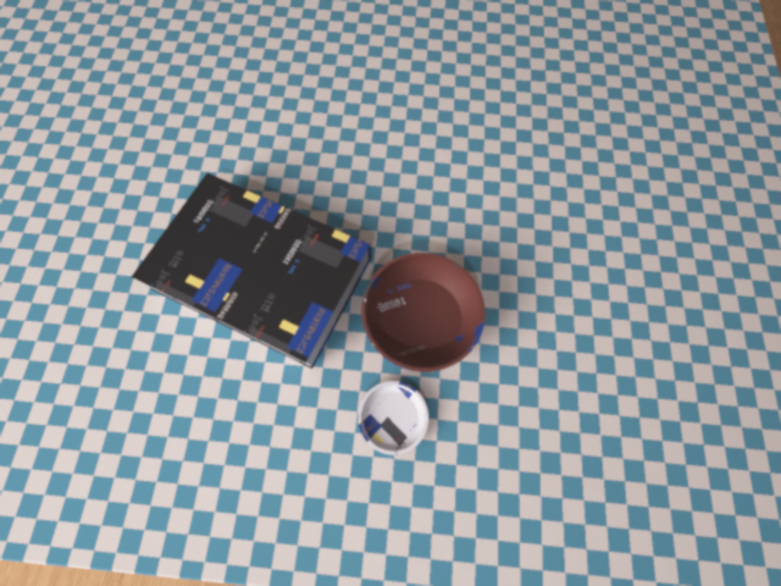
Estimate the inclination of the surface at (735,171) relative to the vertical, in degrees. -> 90 deg
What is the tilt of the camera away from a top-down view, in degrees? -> 19 deg
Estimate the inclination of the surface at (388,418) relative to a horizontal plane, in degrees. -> 0 deg
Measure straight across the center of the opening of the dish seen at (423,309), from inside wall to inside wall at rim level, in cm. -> 10 cm
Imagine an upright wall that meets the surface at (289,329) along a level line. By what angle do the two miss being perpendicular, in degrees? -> 0 deg
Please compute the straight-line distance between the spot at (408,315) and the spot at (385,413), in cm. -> 9 cm
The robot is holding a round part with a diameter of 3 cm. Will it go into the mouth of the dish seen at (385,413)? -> yes
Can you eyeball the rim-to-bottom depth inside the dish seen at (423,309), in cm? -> 3 cm
